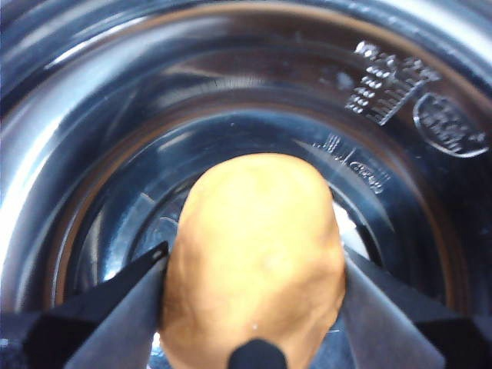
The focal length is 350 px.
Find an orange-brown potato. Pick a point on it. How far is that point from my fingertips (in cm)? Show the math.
Where the fingertips would meet: at (251, 250), depth ≈ 13.4 cm
Orange-brown potato: at (257, 267), depth ≈ 10.2 cm
Ahead = object depth - fingertip depth = 10.2 - 13.4 = -3.2 cm
Right of the fingertips ≈ 0.2 cm
Down from the fingertips ≈ -0.1 cm
Straight-line distance = √(ahead² + right² + down²) = √((-3.2)² + 0.2² + (-0.1)²) = 3.2 cm
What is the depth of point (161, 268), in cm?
11.8
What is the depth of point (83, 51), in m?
0.111
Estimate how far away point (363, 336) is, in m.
0.110
